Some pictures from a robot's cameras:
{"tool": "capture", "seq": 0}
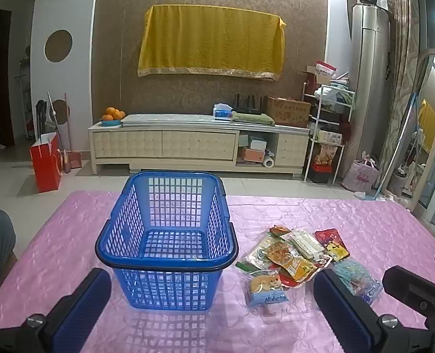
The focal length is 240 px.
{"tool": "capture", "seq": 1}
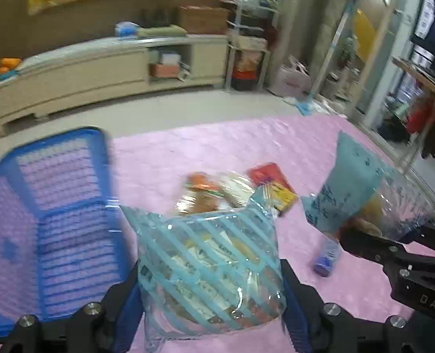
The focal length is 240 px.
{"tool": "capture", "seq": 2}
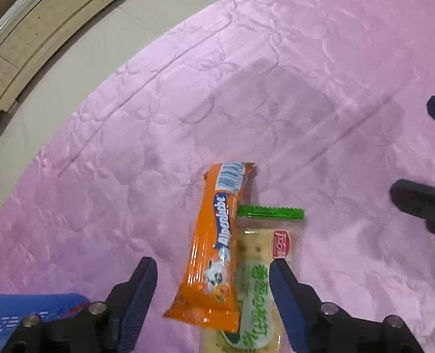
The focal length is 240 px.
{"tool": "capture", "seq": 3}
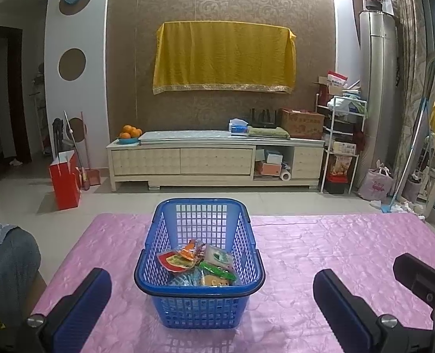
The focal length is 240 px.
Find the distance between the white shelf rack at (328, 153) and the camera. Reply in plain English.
Maybe 173 centimeters.
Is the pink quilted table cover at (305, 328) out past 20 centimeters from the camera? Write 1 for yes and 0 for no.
1
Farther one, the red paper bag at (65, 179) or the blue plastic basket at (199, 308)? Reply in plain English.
The red paper bag lies farther out.
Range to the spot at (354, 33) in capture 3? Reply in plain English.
Maybe 166 centimeters.
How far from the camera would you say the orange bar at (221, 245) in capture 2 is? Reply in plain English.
Its depth is about 11 centimeters.
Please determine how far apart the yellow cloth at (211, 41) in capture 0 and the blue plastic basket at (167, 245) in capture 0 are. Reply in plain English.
Straight line: 170 centimeters.
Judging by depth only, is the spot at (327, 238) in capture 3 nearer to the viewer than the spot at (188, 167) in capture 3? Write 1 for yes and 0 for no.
1
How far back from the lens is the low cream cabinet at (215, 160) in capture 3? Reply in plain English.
Roughly 175 centimeters.
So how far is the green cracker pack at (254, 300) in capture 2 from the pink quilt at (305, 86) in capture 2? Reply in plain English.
That's roughly 14 centimeters.
